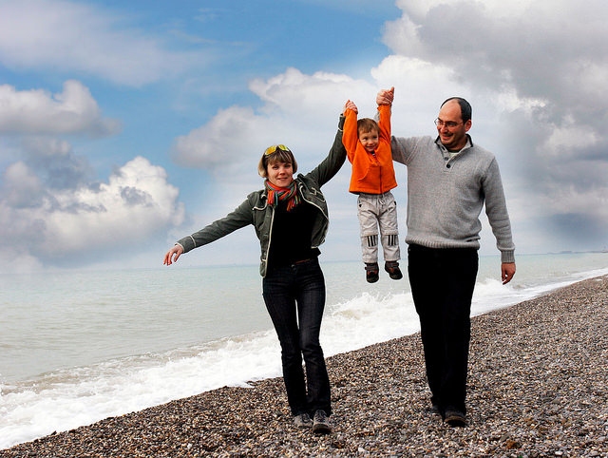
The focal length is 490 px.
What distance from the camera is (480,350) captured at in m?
8.10

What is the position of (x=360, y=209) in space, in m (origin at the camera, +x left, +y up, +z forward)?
(-0.46, 0.16, 4.04)

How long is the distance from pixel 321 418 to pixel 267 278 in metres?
1.27

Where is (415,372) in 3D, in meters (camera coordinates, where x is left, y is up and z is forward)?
(-1.51, -1.95, 6.64)

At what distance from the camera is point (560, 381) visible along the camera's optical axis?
225 inches

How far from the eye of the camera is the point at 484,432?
13.4 ft

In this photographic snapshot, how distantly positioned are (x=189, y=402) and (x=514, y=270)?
425 cm

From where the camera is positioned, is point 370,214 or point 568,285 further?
point 568,285

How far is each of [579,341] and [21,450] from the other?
8.06 m

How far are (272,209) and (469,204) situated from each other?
1633 millimetres

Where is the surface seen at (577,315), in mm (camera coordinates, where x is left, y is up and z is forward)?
(-6329, -2014, 11391)

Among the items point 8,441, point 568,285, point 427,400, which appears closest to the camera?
point 427,400

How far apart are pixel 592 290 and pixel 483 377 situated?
1434cm

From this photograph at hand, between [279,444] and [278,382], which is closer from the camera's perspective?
[279,444]

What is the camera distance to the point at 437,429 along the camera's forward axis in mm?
4172

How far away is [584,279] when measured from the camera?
27859 millimetres

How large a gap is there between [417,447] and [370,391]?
1961mm

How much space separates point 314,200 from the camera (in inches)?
160

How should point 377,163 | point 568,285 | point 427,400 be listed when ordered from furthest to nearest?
point 568,285 → point 427,400 → point 377,163

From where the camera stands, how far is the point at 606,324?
9.54m

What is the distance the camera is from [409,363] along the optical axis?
729 cm

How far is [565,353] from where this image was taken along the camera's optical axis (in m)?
7.30

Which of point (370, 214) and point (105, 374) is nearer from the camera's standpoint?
point (370, 214)
